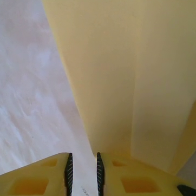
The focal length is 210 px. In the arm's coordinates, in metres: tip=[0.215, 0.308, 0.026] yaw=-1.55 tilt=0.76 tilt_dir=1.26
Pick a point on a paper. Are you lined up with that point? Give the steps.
Paper: pixel (154, 58)
Where the gripper would land if lowered vertically: (107, 148)
Offset right in the picture: about 0.021 m
Offset up in the picture: about 0.047 m
Picture right, in the arm's axes = (cos(yaw), sin(yaw)) = (cos(-1.55), sin(-1.55)) = (0.021, -1.000)
Picture up, in the arm's axes = (-sin(yaw), cos(yaw)) = (1.000, 0.021)
Move = offset right * picture right + offset up * picture up = 0.021 * (0.021, -1.000) + 0.047 * (1.000, 0.021) = (0.047, -0.020) m
Goal = tip + move = (0.215, 0.308) + (0.047, -0.020) = (0.262, 0.288) m
Distance to move = sqrt(0.047^2 + (-0.020)^2) = 0.051 m
Lined up (within 0.02 m)? 0.051 >= 0.02, so no
